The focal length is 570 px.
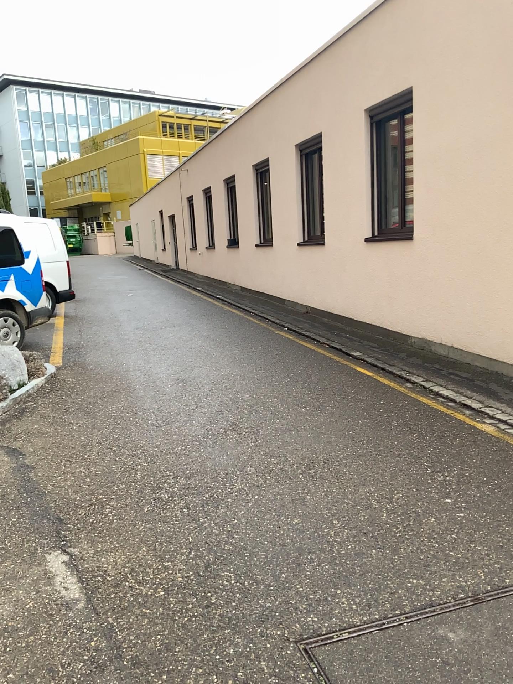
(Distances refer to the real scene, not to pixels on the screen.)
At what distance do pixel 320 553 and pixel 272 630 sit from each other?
581 millimetres

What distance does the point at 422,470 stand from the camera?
3.65 meters

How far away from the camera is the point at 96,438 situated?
4293mm

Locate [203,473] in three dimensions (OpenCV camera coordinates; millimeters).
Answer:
(-338, 894, 3668)

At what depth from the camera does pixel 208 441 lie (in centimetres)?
421

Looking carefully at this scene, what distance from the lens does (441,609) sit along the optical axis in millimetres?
2330

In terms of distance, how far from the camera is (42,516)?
3.15m

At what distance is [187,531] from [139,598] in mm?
557

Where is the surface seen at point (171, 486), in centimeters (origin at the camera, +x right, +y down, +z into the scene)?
(-52, 93, 348)

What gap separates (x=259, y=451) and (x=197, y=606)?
5.51ft

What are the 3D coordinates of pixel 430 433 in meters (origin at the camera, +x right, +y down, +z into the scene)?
(1.34, 0.75, 4.34)

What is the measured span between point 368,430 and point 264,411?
0.91 m

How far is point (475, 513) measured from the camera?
10.2 feet

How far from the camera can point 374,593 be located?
244cm

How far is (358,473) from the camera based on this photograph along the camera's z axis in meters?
3.63

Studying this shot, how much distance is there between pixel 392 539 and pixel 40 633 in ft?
5.44

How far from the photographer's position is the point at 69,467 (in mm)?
3771
